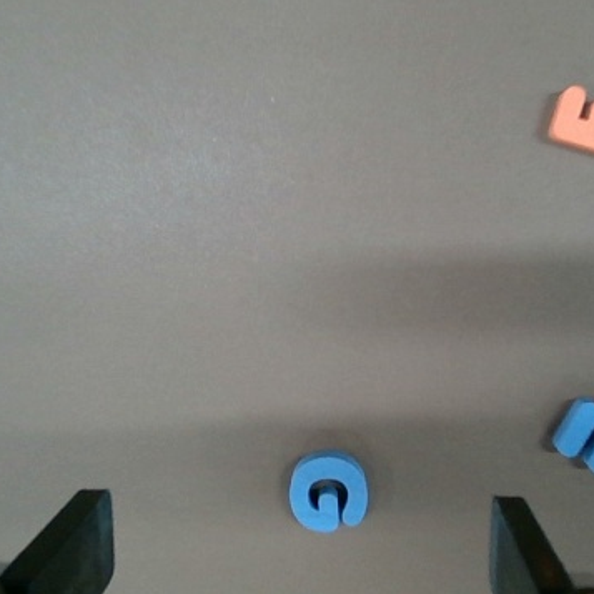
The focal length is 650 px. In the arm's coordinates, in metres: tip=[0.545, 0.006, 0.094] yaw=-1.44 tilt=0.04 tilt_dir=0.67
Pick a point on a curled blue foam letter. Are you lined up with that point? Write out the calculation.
Curled blue foam letter: pixel (328, 475)
Going straight down, the gripper lands at: (322, 421)
Offset right in the image ≈ 0.001 m
Offset up in the image ≈ -0.019 m
Image right, in the arm's axes = (cos(yaw), sin(yaw)) = (cos(-1.44), sin(-1.44)) = (0.130, -0.991)
Image up, in the arm's axes = (-sin(yaw), cos(yaw)) = (0.991, 0.130)
Move = offset right · image right + offset up · image up = 0.001 · (0.130, -0.991) + (-0.019) · (0.991, 0.130) = (-0.019, -0.003) m
Target = tip + move = (0.545, 0.006) + (-0.019, -0.003) = (0.526, 0.003) m
Length of the move = √((-0.019)² + (-0.003)²) = 0.019 m
Lined up (within 0.02 m)? 0.019 < 0.02, so yes
